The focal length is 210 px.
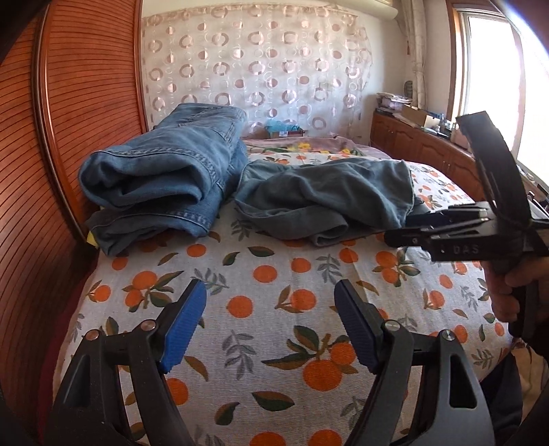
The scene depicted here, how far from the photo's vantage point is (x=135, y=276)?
175 mm

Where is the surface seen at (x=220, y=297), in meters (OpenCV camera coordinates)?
(-0.040, 0.055, 0.166)

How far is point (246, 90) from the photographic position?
5.412ft

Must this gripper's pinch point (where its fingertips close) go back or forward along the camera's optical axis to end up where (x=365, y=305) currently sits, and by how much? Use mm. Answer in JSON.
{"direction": "back", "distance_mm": 45}

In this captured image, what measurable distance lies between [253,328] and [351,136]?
91.71 inches

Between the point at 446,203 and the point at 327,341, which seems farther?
the point at 446,203

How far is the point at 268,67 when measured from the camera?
4.989ft

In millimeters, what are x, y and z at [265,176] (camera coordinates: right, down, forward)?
(-5, -73, 280)

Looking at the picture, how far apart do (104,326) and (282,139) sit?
4.702 feet

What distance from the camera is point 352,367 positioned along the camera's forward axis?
0.117 metres

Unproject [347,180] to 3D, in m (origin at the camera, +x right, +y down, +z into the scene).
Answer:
(0.083, -0.053, 0.211)

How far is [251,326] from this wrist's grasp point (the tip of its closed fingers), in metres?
0.042

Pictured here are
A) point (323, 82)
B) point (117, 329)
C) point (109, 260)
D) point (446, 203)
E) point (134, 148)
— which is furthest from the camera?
point (323, 82)

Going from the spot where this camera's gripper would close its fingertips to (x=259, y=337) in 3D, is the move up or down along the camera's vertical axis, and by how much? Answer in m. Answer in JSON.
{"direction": "down", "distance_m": 0.042}

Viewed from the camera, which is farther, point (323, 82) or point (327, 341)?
point (323, 82)

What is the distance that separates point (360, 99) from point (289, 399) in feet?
7.887

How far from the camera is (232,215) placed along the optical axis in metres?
0.252

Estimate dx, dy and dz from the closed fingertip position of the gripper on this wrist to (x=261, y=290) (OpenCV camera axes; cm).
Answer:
(-0.7, 1.5, 4.1)

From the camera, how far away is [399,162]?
0.246m

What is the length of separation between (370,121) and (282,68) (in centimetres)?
110.4

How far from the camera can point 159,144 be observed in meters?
0.167

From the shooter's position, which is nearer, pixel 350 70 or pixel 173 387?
pixel 173 387

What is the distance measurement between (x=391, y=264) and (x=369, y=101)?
2.318 m

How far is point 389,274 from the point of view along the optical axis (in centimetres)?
18.2

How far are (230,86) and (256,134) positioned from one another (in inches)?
21.68

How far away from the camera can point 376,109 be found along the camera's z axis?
1.818 metres

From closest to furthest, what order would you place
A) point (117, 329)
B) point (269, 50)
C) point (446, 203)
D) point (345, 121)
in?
point (117, 329)
point (446, 203)
point (269, 50)
point (345, 121)
